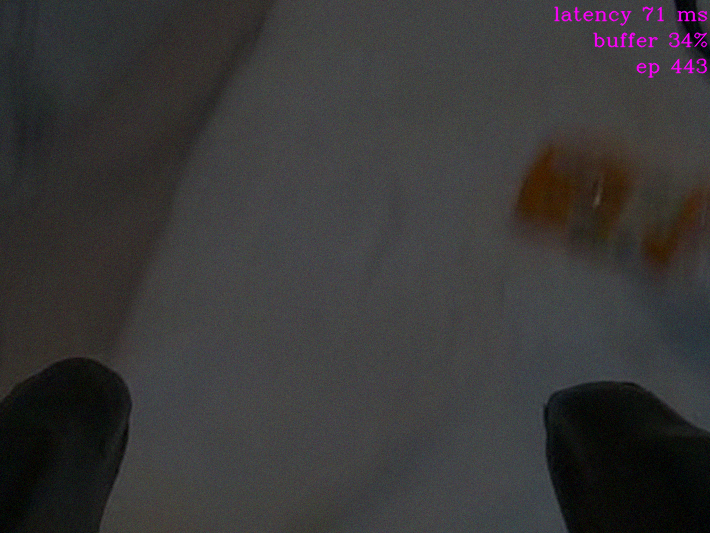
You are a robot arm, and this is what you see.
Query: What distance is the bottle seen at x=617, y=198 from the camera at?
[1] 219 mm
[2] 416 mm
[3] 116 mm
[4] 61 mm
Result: 2
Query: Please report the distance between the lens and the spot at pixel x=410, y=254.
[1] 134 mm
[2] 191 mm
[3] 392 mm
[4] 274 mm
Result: 3
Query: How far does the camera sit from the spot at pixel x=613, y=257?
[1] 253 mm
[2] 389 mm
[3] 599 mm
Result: 2
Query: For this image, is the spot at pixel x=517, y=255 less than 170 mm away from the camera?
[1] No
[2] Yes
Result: 1
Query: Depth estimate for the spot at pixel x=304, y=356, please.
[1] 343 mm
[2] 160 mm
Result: 1
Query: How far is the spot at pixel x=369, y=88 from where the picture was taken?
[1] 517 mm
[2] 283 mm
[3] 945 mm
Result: 1
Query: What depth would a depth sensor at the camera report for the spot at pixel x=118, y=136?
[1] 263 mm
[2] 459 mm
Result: 2
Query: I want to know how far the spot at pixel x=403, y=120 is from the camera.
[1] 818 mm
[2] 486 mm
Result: 2
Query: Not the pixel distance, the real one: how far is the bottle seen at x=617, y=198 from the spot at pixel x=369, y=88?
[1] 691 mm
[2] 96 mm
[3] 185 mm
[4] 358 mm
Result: 3
